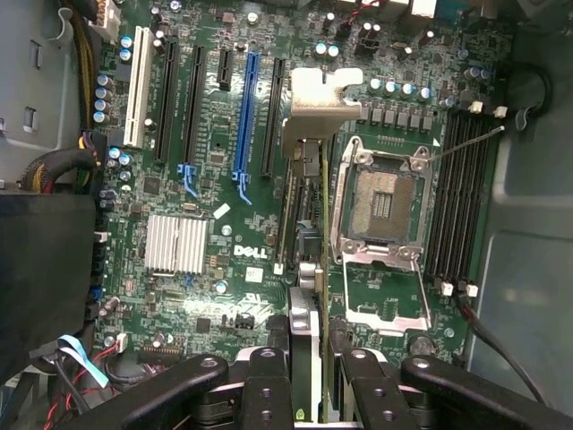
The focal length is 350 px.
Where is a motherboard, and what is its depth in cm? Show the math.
Location: (211, 221)
Edges: (105, 175), (490, 185)
Size in pixels = sqrt((490 - 105)^2 + (185 - 175)^2) = 385 px
Actual size: about 30.9 cm
Depth = focal length * actual size / size in pixels = 350 * 30.9 / 385 = 28.1 cm
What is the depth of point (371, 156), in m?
0.280
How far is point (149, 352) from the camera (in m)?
0.280
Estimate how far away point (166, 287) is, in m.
0.278
